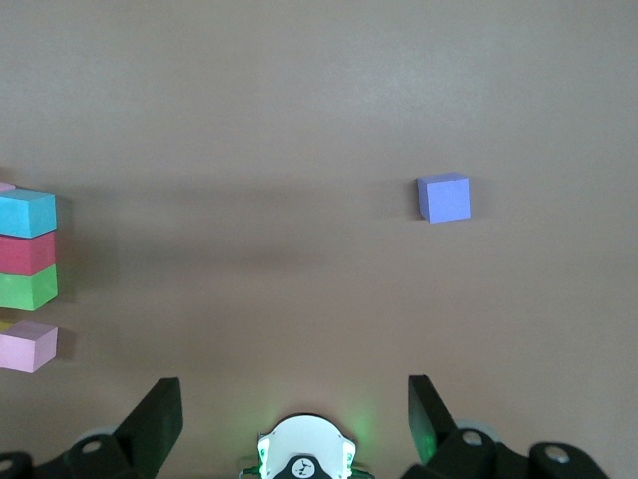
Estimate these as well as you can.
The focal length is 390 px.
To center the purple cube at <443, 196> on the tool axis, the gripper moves 7.5in right and 3.1in up.
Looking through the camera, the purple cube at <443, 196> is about 21.8in away.
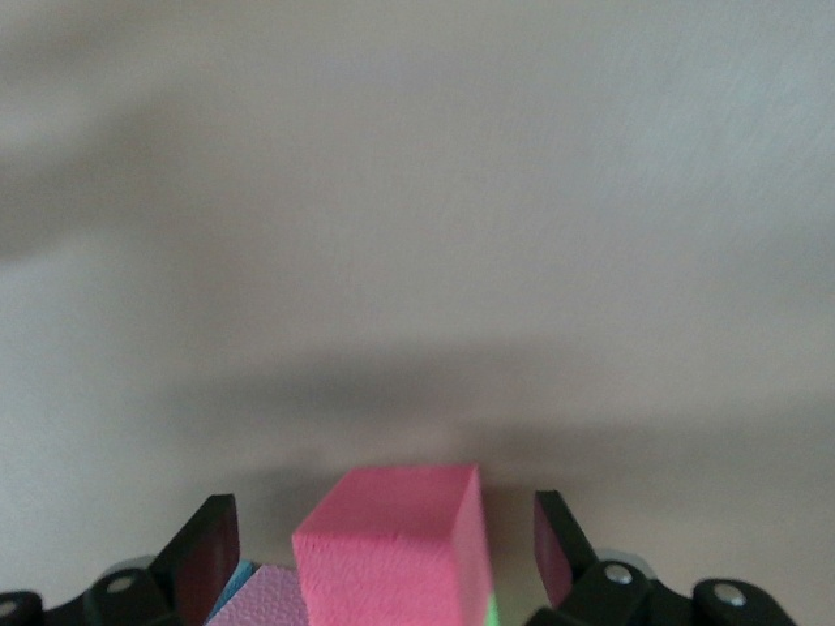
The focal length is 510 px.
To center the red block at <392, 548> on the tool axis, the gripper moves 0.1in right and 0.7in down.
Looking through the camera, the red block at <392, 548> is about 6.6in away.
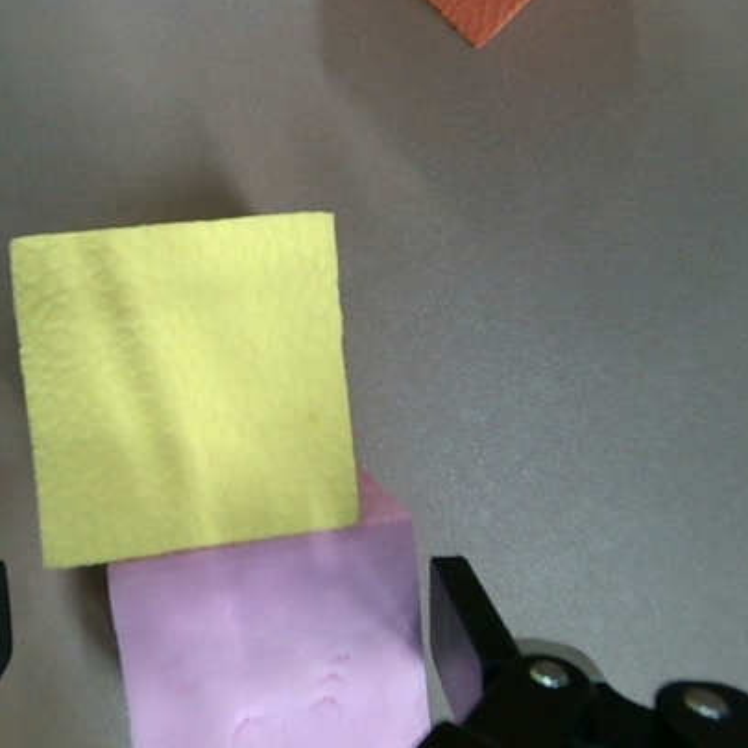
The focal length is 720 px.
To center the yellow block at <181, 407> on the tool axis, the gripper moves 0.2in left and 1.8in up.
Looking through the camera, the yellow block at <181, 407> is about 5.1in away.
